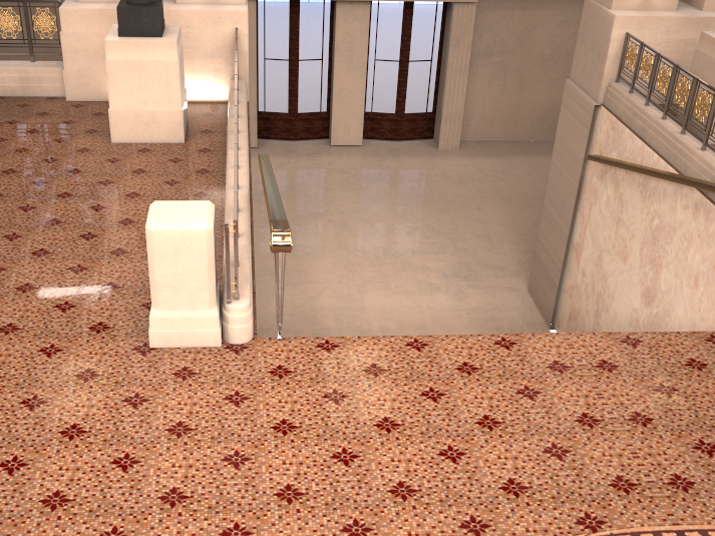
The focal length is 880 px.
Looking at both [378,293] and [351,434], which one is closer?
[351,434]

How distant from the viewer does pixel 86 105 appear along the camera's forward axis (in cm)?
953

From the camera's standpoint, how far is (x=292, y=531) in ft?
13.3

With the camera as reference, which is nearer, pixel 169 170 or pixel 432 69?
pixel 169 170

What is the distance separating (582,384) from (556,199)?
258 inches

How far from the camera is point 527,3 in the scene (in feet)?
56.3

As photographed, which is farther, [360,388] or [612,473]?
[360,388]

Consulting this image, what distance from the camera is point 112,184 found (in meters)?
7.64

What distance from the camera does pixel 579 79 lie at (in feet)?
36.0

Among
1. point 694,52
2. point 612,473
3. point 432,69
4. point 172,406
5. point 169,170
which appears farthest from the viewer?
point 432,69

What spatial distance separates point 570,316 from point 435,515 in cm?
738

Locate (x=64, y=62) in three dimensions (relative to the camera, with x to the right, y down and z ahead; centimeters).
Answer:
(-311, -217, 947)

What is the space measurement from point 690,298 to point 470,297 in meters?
4.42

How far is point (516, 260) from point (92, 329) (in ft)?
29.3

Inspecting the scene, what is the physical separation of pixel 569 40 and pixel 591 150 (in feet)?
25.1

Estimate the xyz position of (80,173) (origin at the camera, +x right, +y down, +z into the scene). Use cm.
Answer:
(-246, -83, 783)

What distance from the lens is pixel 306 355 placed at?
541 centimetres

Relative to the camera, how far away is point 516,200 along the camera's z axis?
1555 centimetres

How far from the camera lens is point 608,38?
10145 mm

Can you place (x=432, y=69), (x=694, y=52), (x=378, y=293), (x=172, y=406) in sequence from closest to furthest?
(x=172, y=406) → (x=694, y=52) → (x=378, y=293) → (x=432, y=69)

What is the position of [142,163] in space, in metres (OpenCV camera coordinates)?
(-1.96, -0.95, 8.11)

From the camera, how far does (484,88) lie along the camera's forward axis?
17807mm

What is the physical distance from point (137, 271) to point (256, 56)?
1085 cm
